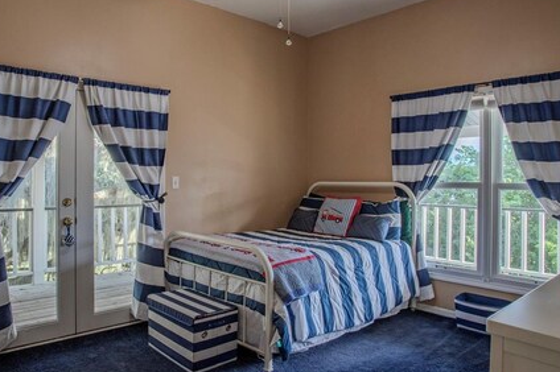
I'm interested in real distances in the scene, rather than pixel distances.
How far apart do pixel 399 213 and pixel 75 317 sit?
287 centimetres

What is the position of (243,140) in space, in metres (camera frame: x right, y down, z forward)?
(-0.38, -0.46, 4.30)

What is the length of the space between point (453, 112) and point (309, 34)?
1891mm

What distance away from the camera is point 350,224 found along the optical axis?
4.02 metres

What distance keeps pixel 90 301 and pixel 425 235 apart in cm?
310

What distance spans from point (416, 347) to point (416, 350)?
0.17 feet

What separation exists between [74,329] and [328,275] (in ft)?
6.42

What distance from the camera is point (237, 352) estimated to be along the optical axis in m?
2.87

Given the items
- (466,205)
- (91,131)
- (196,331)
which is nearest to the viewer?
(196,331)

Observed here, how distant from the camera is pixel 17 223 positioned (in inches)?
114

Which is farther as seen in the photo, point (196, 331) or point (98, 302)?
point (98, 302)

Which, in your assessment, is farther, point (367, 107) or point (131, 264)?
point (367, 107)

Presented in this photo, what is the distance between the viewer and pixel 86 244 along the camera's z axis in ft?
10.4

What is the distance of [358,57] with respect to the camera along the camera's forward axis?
450 cm

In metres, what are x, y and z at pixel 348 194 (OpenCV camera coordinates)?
(0.69, 0.09, 4.58)

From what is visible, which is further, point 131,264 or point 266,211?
point 266,211

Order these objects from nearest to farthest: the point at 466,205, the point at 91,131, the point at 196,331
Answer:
the point at 196,331, the point at 91,131, the point at 466,205

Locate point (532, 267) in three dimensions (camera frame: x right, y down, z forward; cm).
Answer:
(202, 65, 371)

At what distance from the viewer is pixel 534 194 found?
343 cm

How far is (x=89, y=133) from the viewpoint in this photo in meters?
3.18

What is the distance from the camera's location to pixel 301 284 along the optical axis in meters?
2.78

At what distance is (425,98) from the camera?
399 centimetres

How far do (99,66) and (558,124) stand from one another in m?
3.43
